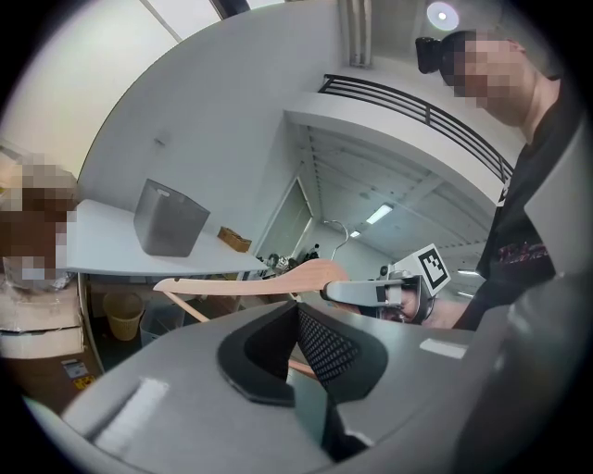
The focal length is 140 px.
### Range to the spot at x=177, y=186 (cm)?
About 82.6 cm from the camera.

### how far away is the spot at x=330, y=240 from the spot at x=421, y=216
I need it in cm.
Roughly 327.2 cm in a straight line.

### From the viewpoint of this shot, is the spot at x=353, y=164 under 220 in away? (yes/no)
Yes.

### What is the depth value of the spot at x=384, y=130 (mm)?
Around 1131 mm.

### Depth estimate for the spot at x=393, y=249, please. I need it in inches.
The camera is 191.9 in from the spot at x=393, y=249.

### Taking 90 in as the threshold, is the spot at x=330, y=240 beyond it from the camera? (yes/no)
Yes.

